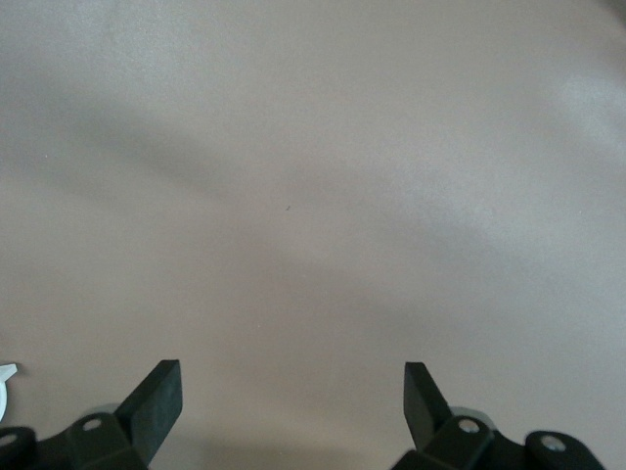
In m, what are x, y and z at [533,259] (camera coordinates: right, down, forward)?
(0.224, 0.021, 0.387)

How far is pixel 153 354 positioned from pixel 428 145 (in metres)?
0.33

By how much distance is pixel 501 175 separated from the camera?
355mm

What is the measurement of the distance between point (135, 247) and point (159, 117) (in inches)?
4.59

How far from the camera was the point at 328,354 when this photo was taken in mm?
397

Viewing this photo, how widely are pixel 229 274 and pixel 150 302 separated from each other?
8.0 centimetres

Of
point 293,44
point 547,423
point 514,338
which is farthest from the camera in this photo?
point 547,423

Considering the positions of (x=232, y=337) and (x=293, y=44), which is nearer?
(x=293, y=44)

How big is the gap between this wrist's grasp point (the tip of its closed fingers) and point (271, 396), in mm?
267

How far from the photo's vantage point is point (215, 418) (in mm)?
408

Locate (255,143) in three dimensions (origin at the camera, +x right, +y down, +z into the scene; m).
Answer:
(-0.051, -0.082, 0.323)

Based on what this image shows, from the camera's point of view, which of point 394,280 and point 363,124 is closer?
point 363,124

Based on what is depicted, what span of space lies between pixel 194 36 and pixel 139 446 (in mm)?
286

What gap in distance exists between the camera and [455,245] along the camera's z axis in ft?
1.22

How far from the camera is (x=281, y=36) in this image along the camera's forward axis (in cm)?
30.0

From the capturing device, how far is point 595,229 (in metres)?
0.38

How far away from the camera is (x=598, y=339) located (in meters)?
0.43

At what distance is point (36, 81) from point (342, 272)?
299 millimetres

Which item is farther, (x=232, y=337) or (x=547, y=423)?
(x=547, y=423)

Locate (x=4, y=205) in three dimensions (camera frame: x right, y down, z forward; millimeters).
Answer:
(-264, -29, 318)

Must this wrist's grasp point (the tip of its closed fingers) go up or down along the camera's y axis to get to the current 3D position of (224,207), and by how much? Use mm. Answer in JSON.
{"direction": "up", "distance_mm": 91}

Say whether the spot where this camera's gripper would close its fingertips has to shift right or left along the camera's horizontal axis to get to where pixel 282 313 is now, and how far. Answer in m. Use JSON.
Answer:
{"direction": "left", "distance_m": 0.023}

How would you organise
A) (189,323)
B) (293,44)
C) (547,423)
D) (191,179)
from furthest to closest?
(547,423) → (189,323) → (191,179) → (293,44)

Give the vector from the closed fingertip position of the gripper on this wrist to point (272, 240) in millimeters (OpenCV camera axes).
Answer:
(-30, -61, 188)

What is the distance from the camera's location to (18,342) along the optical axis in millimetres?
358

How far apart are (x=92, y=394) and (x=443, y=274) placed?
0.38 m

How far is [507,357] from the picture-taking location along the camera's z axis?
16.67 inches
